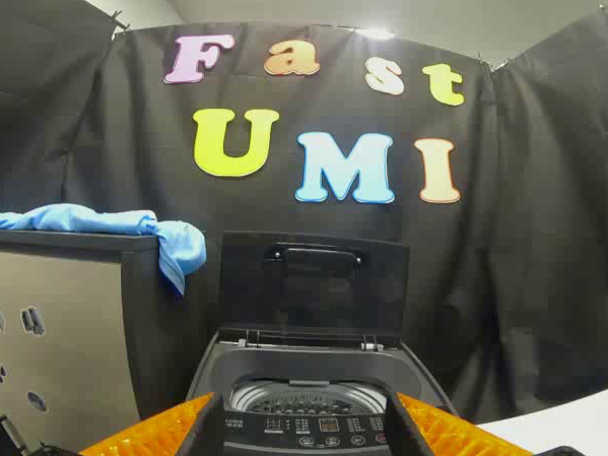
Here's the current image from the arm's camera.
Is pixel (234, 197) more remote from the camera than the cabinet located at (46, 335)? yes
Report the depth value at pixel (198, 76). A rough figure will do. around 117 centimeters
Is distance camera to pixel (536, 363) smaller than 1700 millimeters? yes
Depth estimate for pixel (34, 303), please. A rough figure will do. around 31 centimeters
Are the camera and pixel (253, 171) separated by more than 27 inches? yes
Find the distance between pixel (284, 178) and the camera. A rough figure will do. around 118 centimeters
